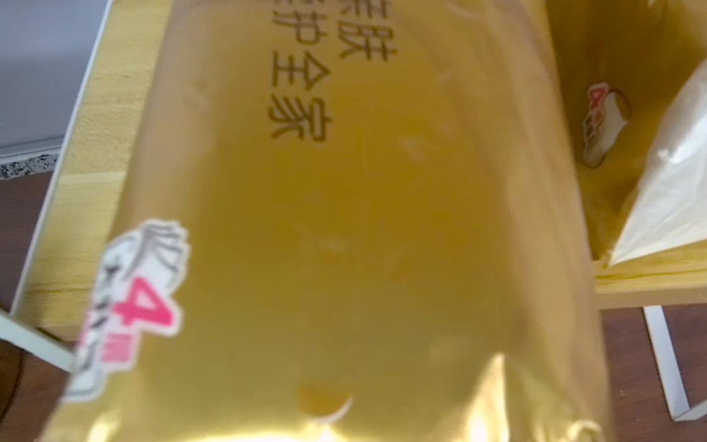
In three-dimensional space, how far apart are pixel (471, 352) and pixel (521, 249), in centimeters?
2.0cm.

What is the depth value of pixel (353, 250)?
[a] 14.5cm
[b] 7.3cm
[b]

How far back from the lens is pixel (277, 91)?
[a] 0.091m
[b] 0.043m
[a]

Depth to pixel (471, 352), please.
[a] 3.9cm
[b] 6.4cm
[b]

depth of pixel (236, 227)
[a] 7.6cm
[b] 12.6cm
[a]

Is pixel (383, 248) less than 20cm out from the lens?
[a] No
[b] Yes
[b]

